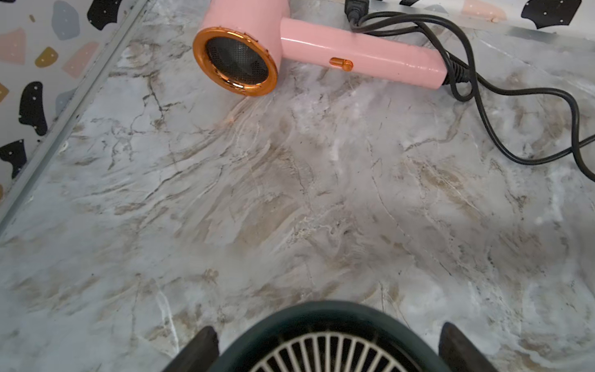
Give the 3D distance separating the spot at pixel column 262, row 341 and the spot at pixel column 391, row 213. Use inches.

It comes to 7.3 inches.

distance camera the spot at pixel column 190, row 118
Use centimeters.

28.9 centimeters, roughly.

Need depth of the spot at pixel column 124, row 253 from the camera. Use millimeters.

Roughly 249 millimeters.

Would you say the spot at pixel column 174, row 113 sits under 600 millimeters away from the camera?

Yep

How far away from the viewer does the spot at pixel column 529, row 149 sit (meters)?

Maybe 0.239 meters.

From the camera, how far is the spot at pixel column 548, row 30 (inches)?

11.9 inches, roughly.

